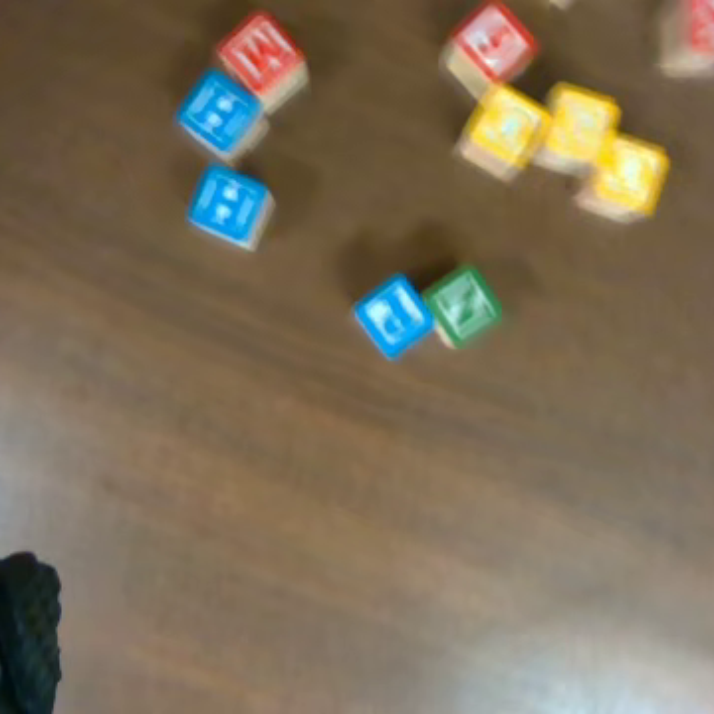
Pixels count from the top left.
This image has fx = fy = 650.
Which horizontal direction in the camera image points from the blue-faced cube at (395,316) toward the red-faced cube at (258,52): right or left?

Left

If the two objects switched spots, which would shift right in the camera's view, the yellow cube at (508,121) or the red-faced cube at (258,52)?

The red-faced cube

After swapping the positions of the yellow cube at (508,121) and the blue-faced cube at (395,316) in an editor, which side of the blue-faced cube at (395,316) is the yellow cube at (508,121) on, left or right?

Left

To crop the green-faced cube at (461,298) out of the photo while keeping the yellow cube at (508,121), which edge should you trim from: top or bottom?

Bottom

